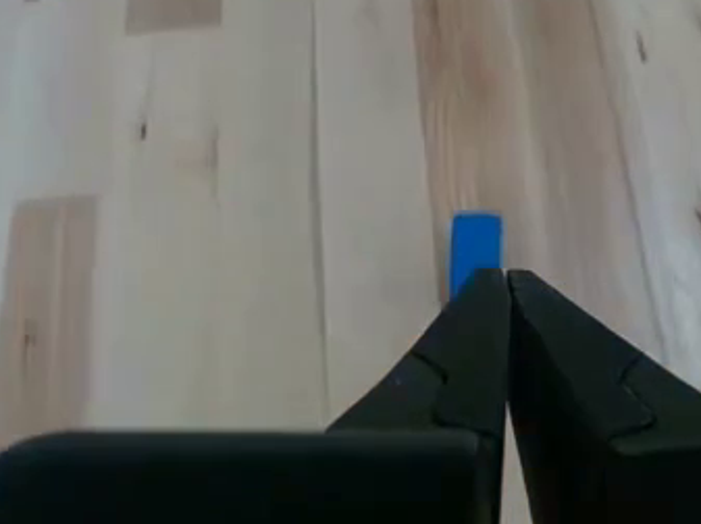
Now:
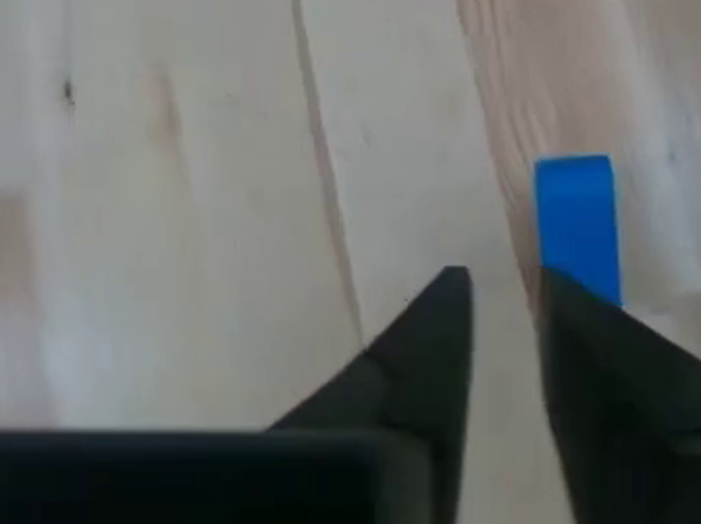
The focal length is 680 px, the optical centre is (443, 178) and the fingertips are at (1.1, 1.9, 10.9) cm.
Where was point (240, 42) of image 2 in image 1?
[270, 114]
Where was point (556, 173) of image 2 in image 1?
[466, 224]
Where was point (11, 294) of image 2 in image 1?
[73, 271]
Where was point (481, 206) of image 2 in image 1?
[418, 242]
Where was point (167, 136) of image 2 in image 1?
[208, 170]
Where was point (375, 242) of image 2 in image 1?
[343, 257]
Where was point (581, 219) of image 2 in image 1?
[477, 252]
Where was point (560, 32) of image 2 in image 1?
[485, 138]
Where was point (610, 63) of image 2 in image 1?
[514, 162]
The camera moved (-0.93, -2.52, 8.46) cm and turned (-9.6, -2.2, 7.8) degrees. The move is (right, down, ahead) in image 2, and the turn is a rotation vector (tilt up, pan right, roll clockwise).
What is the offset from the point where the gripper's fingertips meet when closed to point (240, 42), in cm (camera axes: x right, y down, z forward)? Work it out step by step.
Match in image 1: (270, 114)
Lens distortion: small
With the camera's turn undone = (270, 114) rotated by (9.6, 2.2, -7.8) degrees = (278, 21)
Disparity in x = 278 - 240 = 38 px
Pixels from centre = 278 - 443 = -165 px
Depth = (focal length * move right - pixels from centre * move ahead) / disparity = (680 * (-0.93) - (-165) * 8.46) / 38 = (-632.4 - (-1395.9)) / 38 = 763.5 / 38 = 20.1 cm
Right of the camera = (x - centre x) * depth / focal length = (240 - 443) * 20.1 / 680 = -6.0 cm
Down from the camera = (y - centre y) * depth / focal length = (42 - 178) * 20.1 / 680 = -4.0 cm
Offset = (right, down, depth) - fingertips = (-6.0, -4.0, 20.1) - (1.1, 1.9, 10.9) = (-7.1, -5.9, 9.2) cm
Between the fingers? no
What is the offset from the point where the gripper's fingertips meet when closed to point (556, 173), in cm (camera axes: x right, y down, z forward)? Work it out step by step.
Match in image 1: (466, 224)
Lens distortion: small
With the camera's turn undone = (466, 224) rotated by (9.6, 2.2, -7.8) degrees = (491, 105)
Disparity in y = 105 - 173 = -68 px
Pixels from centre = 105 - 178 = -73 px
Depth = (focal length * move down - pixels from centre * move ahead) / disparity = (680 * (-2.52) - (-73) * 8.46) / (-68) = (-1713.6 - (-617.58)) / (-68) = -1096.02 / (-68) = 16.1 cm
Right of the camera = (x - centre x) * depth / focal length = (556 - 443) * 16.1 / 680 = 2.7 cm
Down from the camera = (y - centre y) * depth / focal length = (173 - 178) * 16.1 / 680 = -0.1 cm
Offset = (right, down, depth) - fingertips = (2.7, -0.1, 16.1) - (1.1, 1.9, 10.9) = (1.6, -2.0, 5.2) cm
Between the fingers? no
